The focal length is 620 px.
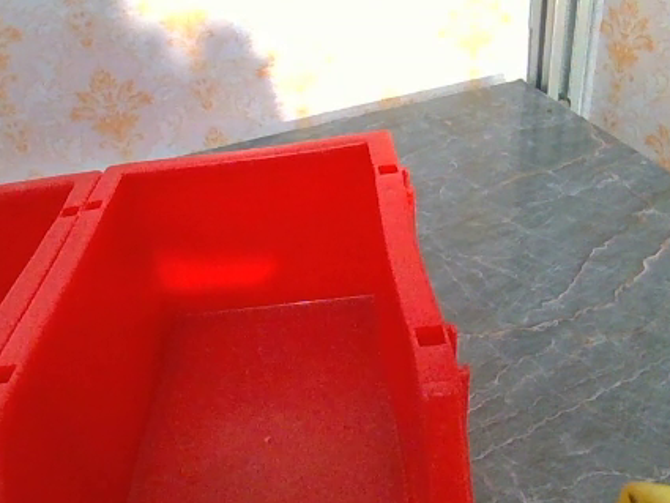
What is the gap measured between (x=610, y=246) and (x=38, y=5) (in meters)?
0.384

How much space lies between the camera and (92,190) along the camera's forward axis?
0.786ft

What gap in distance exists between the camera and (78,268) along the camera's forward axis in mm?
197

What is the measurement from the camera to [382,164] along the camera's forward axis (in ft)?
0.747

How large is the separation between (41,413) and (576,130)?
361 millimetres

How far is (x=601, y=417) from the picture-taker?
22.2cm

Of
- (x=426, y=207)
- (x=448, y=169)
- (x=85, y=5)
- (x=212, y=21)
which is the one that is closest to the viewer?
(x=426, y=207)

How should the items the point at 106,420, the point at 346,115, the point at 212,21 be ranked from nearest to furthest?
the point at 106,420 < the point at 212,21 < the point at 346,115

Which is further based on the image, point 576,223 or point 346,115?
point 346,115

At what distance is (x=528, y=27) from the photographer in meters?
0.508

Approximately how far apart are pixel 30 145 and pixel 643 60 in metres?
0.440

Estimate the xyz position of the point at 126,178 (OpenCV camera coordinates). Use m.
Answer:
(-0.085, -0.029, 0.247)

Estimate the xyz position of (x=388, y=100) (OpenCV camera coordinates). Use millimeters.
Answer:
(43, -123, 511)

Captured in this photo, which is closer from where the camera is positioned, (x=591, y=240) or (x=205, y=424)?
(x=205, y=424)

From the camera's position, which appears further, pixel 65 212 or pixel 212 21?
pixel 212 21

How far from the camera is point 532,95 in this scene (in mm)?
462

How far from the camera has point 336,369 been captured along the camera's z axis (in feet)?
0.824

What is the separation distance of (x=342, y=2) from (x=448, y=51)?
9.7cm

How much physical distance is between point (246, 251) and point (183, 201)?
0.114 ft

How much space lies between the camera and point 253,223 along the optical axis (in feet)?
0.848

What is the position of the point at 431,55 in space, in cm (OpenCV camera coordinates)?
(7.5, -15.4, 50.1)

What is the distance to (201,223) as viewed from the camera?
259mm

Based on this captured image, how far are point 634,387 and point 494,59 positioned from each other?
0.353m
